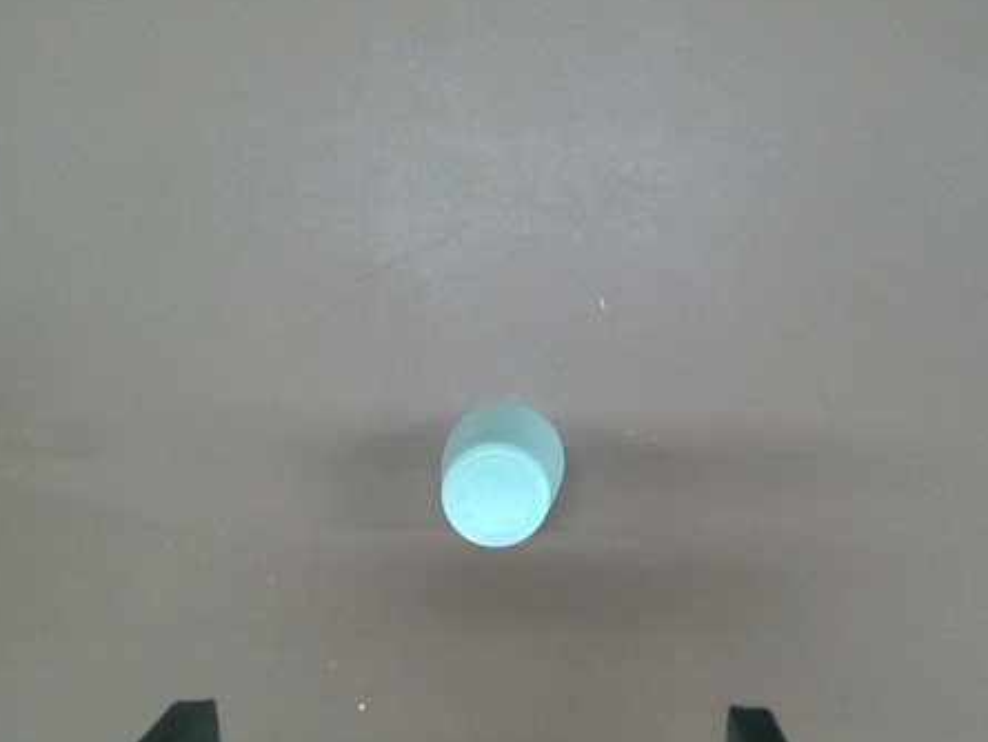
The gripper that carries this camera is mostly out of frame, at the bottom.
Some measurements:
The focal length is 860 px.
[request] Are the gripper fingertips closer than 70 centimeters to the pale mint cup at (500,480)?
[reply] yes
